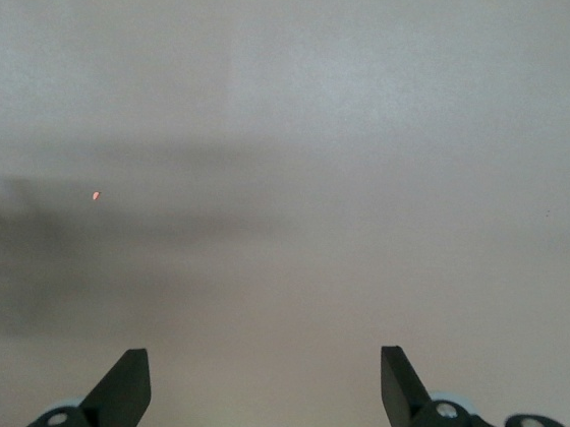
Seen from the camera, the spot at pixel (337, 276) lies at a depth of 58.4cm.
From where the picture was taken, the spot at pixel (336, 199) is about 55.5cm away.
From the viewpoint of this photo, the spot at pixel (39, 322) is 60.0cm away.
Of the spot at pixel (148, 395) and the spot at pixel (402, 316), the shallower in depth is the spot at pixel (148, 395).
Looking through the camera, the spot at pixel (134, 177) is about 54.6cm away.
The real-world distance between the spot at pixel (402, 316) and the spot at pixel (148, 395) is approximately 51.0cm.
Measured from the camera, the spot at pixel (183, 235) is 56.7cm away.
